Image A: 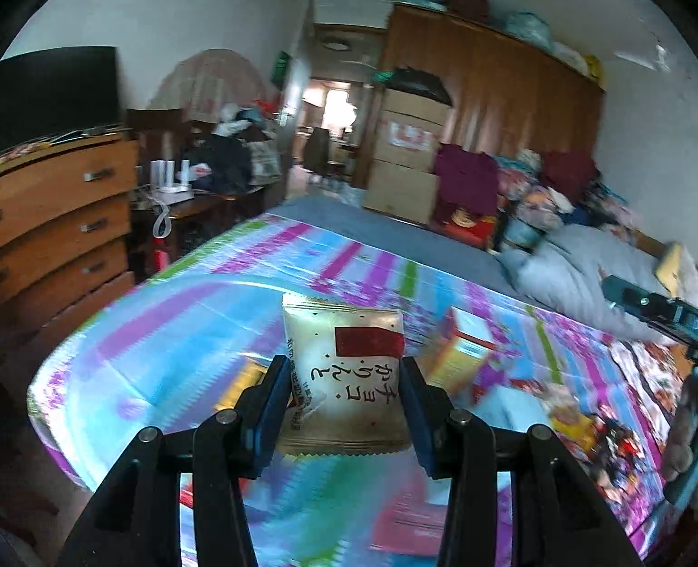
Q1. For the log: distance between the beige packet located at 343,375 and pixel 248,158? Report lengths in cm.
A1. 194.1 cm.

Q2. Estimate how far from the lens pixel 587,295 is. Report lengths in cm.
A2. 80.9 cm.

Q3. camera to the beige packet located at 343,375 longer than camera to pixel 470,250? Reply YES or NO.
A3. NO.

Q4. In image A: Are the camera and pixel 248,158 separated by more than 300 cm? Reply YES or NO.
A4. NO.

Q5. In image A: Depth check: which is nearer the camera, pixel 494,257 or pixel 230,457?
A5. Pixel 230,457.

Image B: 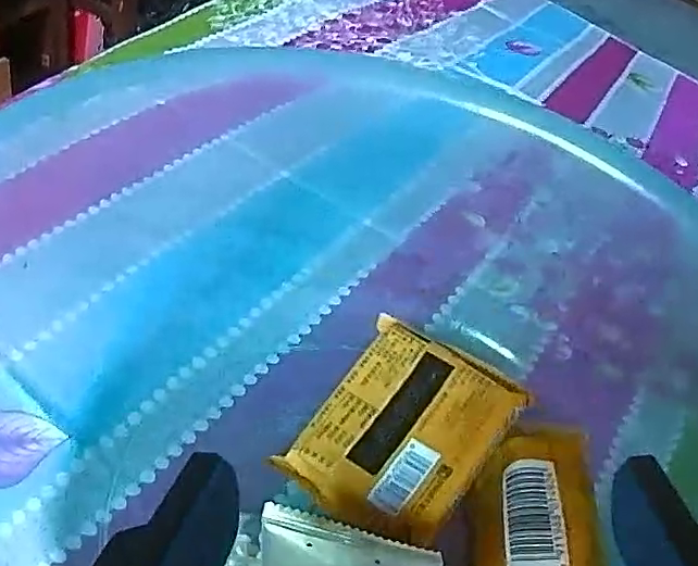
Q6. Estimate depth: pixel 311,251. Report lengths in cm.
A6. 37.9 cm.

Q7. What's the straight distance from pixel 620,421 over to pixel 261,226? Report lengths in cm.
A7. 22.8 cm.

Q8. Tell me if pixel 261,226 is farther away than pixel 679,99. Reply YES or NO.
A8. NO.

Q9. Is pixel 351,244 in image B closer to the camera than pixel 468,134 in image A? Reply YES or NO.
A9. YES.

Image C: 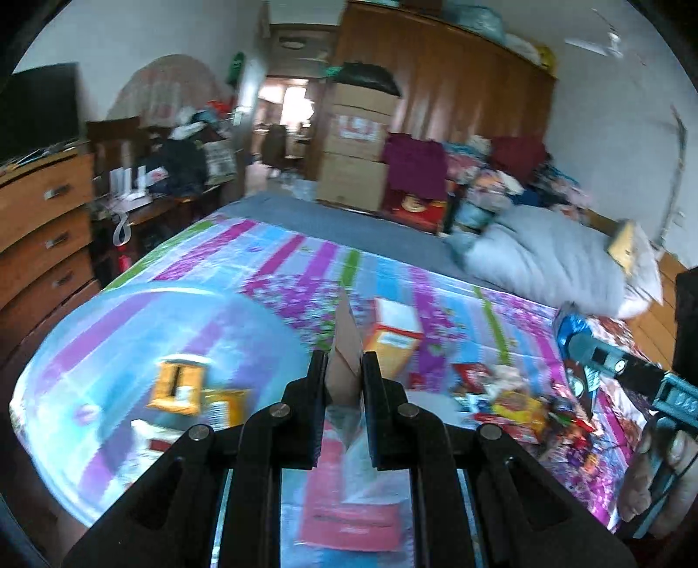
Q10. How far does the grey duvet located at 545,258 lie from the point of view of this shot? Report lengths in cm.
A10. 89.6 cm.

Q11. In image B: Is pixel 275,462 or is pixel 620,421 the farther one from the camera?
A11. Pixel 620,421.

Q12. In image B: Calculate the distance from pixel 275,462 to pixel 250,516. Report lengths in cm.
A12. 2.6 cm.

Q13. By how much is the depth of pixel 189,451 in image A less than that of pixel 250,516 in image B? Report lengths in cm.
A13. 19.8 cm.

